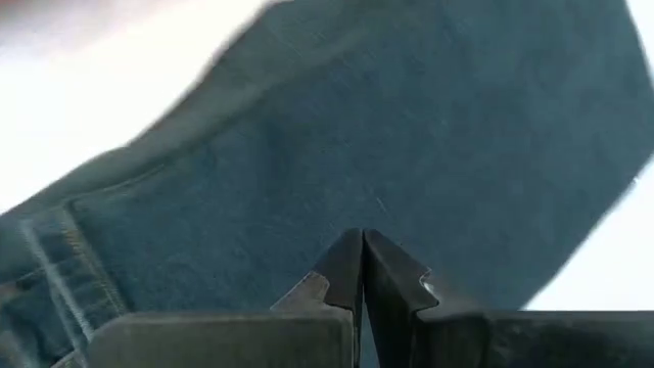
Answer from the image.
**Question:** How long would a straight line from the spot at 469,138 to the spot at 433,123 be? Report lengths in centimeters.
**Answer:** 3.2 centimeters

**Question:** How far is the spot at 604,71 from the spot at 419,57? Report lengths in centimeters.
**Answer:** 17.8 centimeters

**Question:** Distance of the spot at 351,244 relative to the spot at 400,264? Report lengths in centimeters.
**Answer:** 1.7 centimeters

**Question:** Looking at this photo, what's the depth of the spot at 433,123? Report lengths in centimeters.
**Answer:** 24.1 centimeters

**Question:** how much farther is the spot at 469,138 compared to the spot at 351,244
Report lengths in centimeters.
**Answer:** 15.8 centimeters

